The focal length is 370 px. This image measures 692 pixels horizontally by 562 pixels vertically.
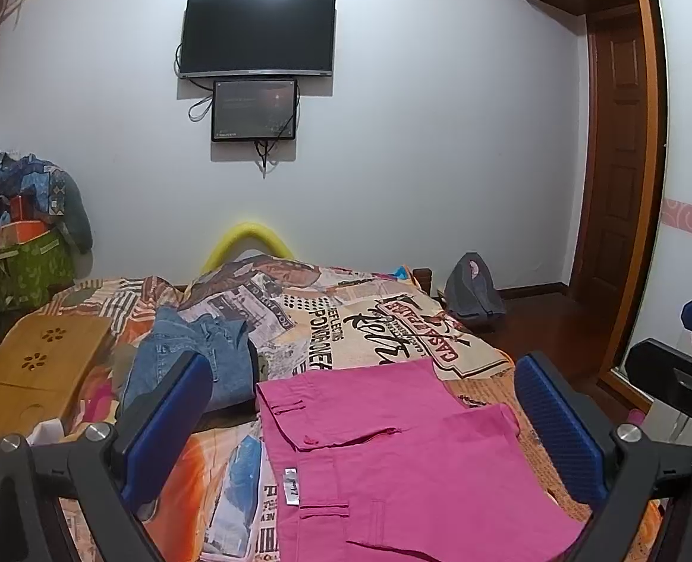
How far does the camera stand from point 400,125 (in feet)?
5.686

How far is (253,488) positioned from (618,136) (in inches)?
95.96

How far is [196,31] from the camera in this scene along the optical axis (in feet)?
4.243

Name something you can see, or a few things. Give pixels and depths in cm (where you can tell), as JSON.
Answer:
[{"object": "small wooden tray table", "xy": [30, 373]}, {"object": "gray backpack", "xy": [471, 284], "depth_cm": 185.8}, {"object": "bed", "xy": [421, 326], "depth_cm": 77.6}, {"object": "pink pants", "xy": [397, 469], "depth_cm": 35.8}, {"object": "smaller screen", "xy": [254, 109], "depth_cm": 149.2}, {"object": "black TV", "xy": [258, 35], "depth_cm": 136.7}]

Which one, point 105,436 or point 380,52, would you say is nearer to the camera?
point 105,436

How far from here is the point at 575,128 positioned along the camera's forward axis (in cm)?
195.4

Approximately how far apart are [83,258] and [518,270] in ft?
8.639

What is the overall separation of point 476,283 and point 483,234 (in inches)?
14.86

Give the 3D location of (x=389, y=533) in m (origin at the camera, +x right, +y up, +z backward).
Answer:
(0.034, -0.226, -0.266)

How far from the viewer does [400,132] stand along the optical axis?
1746 millimetres

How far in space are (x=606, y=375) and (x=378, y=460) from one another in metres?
1.453

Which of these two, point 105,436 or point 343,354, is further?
point 343,354

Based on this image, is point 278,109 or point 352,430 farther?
point 278,109

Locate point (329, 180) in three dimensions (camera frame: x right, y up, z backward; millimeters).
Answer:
(-83, 497, -1761)

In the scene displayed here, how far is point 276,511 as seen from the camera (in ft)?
1.001

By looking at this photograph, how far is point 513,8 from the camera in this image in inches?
62.34

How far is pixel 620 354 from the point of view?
123.4 centimetres

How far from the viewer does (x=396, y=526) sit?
27.6 centimetres
